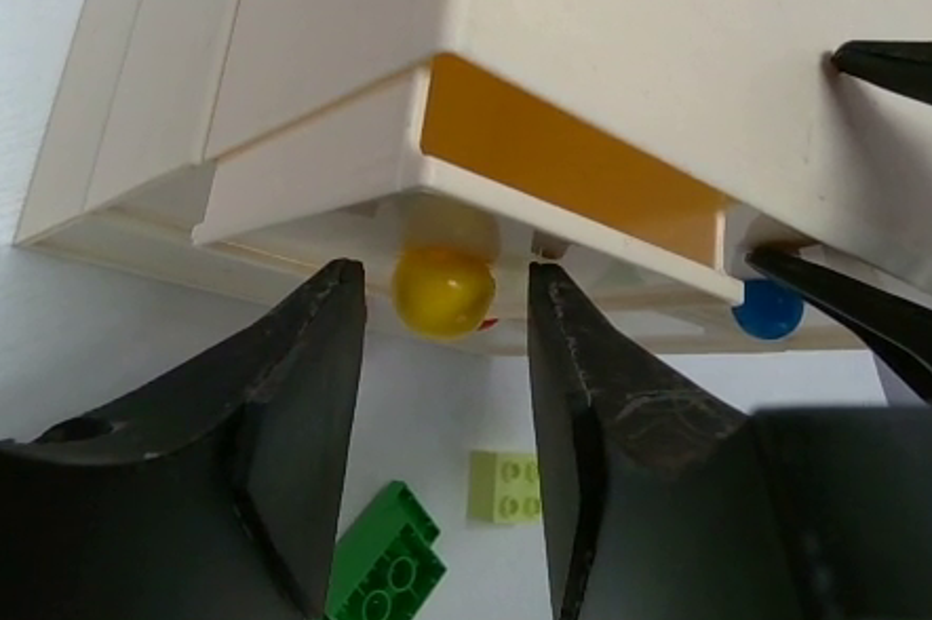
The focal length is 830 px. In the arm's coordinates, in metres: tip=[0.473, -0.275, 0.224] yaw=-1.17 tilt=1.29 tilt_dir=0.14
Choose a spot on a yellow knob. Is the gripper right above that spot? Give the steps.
Yellow knob: pixel (443, 285)
Where the gripper would land: (430, 283)
Error right in the picture ~ 0.003 m
Error up in the picture ~ 0.000 m
Picture right, in the arm's axes = (cos(yaw), sin(yaw)) = (cos(-1.17), sin(-1.17)) = (0.390, -0.921)
Picture up, in the arm's axes = (-sin(yaw), cos(yaw)) = (0.921, 0.390)
Move = error right * picture right + error up * picture up = 0.003 * (0.390, -0.921) + 0.000 * (0.921, 0.390) = (0.001, -0.003) m
Goal = tip + move = (0.473, -0.275) + (0.001, -0.003) = (0.474, -0.278) m
Distance to move = sqrt(0.001**2 + (-0.003)**2) = 0.003 m
Lined up (within 0.02 m)? 0.003 < 0.02, so yes
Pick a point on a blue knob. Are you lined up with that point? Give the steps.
Blue knob: pixel (768, 308)
Where the gripper would land: (430, 283)
Error right in the picture ~ 0.111 m
Error up in the picture ~ 0.006 m (measured parallel to the ground, though from here the point appears below the landing spot)
Picture right, in the arm's axes = (cos(yaw), sin(yaw)) = (cos(-1.17), sin(-1.17)) = (0.390, -0.921)
Picture up, in the arm's axes = (-sin(yaw), cos(yaw)) = (0.921, 0.390)
Move = error right * picture right + error up * picture up = 0.111 * (0.390, -0.921) + 0.006 * (0.921, 0.390) = (0.049, -0.100) m
Goal = tip + move = (0.473, -0.275) + (0.049, -0.100) = (0.522, -0.375) m
Distance to move = sqrt(0.049**2 + (-0.100)**2) = 0.111 m
Lined up (within 0.02 m)? 0.111 >= 0.02, so no
